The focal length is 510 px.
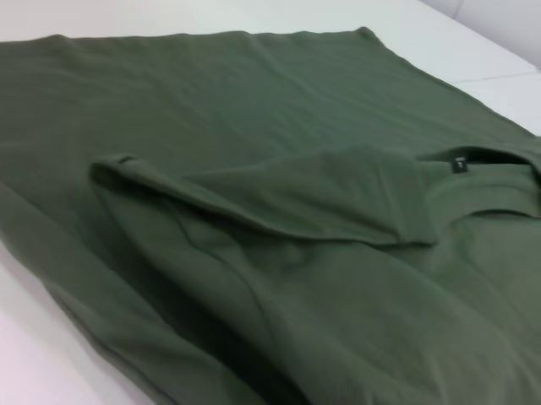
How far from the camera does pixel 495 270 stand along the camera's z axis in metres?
0.333

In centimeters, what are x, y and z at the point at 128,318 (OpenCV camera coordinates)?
(-5.9, 4.9, 22.6)

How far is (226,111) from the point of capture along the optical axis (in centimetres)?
39.8

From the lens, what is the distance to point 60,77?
37.1cm

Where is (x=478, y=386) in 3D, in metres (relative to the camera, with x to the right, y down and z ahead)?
(0.103, 0.087, 0.251)

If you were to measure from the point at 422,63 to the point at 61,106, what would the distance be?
0.451 metres

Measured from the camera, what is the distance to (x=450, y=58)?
2.242 ft

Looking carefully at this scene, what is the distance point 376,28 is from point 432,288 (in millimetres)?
502

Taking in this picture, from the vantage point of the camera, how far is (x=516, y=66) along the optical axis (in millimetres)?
742

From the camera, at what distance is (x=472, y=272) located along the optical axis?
325 mm

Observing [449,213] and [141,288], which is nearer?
[141,288]

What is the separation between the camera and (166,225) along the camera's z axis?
0.903 feet

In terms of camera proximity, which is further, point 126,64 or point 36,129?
point 126,64

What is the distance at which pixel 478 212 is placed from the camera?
383mm

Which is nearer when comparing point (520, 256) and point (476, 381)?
point (476, 381)

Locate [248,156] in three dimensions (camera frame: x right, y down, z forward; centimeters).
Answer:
(-1.1, -3.5, 35.7)

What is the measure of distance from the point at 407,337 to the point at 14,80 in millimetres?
299

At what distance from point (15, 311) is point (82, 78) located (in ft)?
0.696

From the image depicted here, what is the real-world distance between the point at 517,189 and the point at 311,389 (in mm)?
281

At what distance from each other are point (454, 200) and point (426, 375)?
17.0 cm

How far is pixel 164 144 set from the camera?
0.341m

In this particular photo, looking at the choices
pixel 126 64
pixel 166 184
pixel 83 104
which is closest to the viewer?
pixel 166 184

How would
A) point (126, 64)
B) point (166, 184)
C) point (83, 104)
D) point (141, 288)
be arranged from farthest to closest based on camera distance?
point (126, 64), point (83, 104), point (166, 184), point (141, 288)
